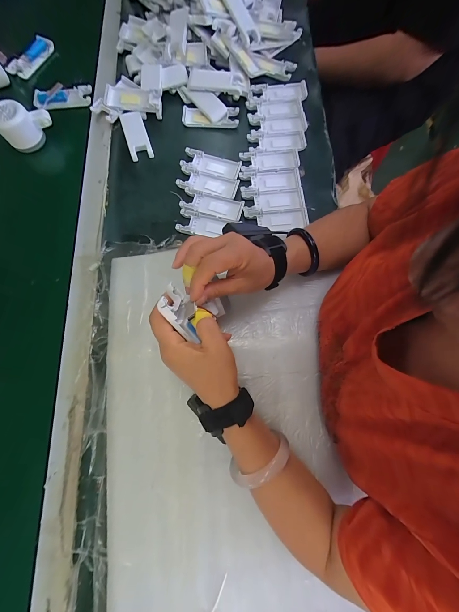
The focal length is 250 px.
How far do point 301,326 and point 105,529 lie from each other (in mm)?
367

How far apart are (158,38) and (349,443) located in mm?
726

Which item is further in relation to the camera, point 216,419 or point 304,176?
point 304,176

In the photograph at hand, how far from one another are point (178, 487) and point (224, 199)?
1.424 ft

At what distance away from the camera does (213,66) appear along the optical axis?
1.619 feet

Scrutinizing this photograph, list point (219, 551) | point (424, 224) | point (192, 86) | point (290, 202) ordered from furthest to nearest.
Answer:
point (192, 86) → point (290, 202) → point (219, 551) → point (424, 224)

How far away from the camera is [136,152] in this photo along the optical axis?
0.454m

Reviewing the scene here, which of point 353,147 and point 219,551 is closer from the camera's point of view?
point 219,551

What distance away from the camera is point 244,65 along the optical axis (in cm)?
48.1

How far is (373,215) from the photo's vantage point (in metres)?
0.330

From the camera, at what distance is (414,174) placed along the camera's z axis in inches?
11.22

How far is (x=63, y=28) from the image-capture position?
907mm

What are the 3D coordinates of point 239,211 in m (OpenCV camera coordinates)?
(0.018, -0.161, 0.422)

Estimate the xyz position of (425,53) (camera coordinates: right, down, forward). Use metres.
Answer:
(0.483, -0.621, 0.600)

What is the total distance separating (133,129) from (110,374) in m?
0.429

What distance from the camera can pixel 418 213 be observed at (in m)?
0.231

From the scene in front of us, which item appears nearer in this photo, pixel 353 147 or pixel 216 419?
pixel 216 419

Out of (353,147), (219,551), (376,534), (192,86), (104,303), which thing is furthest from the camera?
(353,147)

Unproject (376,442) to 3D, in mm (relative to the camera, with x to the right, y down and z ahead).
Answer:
(134, 124, 221)

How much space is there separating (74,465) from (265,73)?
2.442 ft

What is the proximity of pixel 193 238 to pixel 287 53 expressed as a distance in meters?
0.509

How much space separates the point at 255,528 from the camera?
1.011 ft
